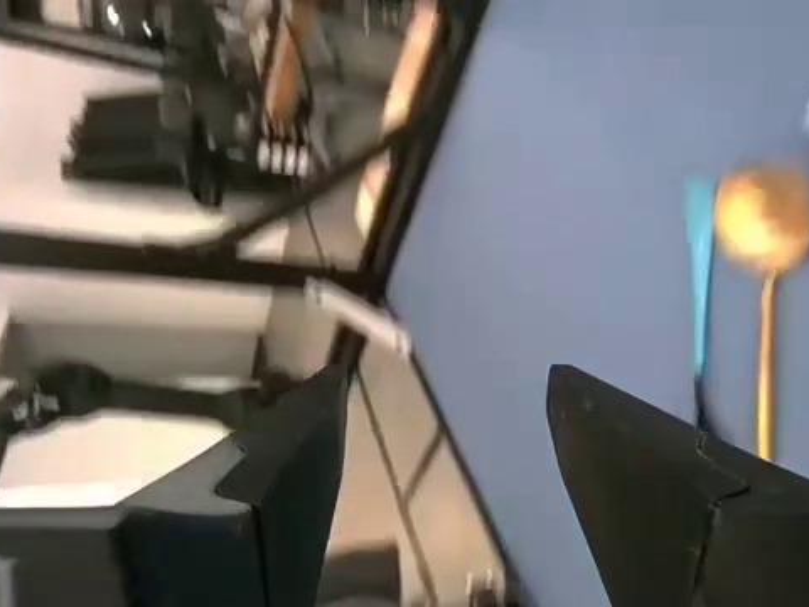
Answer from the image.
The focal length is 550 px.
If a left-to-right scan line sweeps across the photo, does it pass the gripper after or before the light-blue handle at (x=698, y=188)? before
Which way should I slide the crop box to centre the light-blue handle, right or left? right
